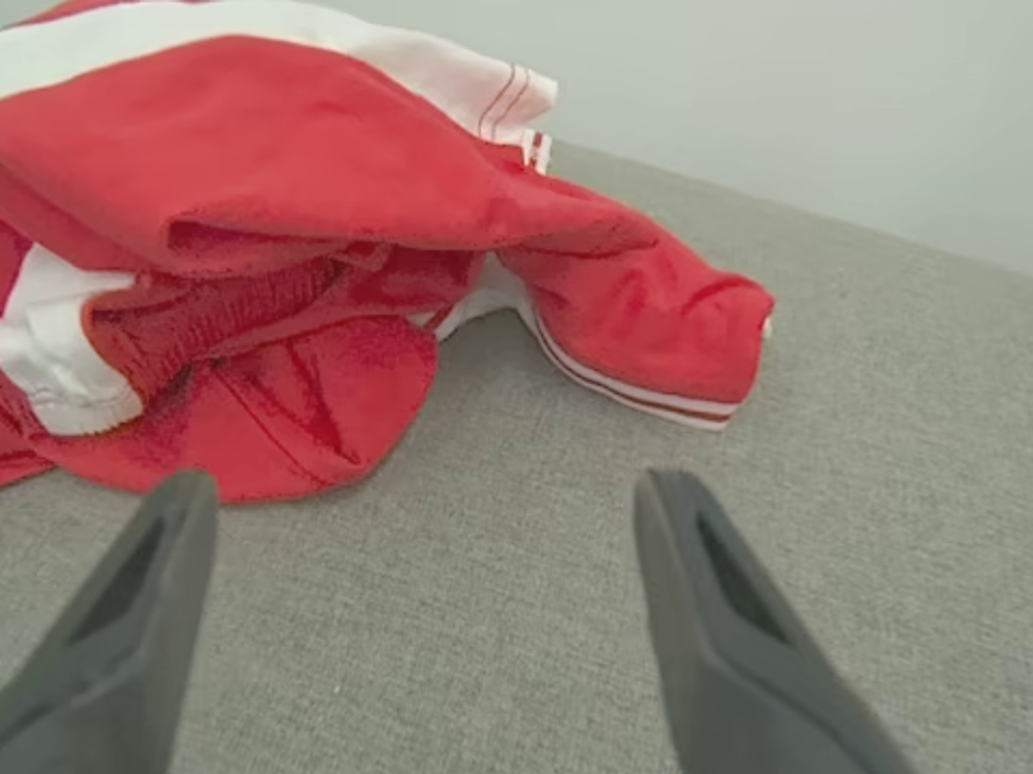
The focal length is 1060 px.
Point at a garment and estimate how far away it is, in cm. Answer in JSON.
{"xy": [218, 199], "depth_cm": 20.2}
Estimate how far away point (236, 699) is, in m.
0.220
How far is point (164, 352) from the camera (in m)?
0.250
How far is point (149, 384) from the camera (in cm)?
25.0
